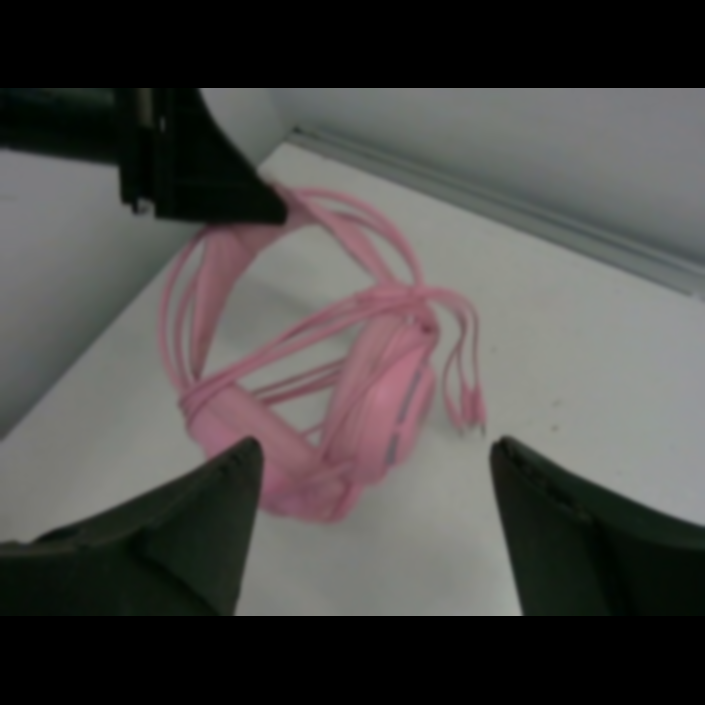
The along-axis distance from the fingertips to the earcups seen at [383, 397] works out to 63 mm.
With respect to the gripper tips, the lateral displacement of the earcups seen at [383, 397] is 3 mm right.
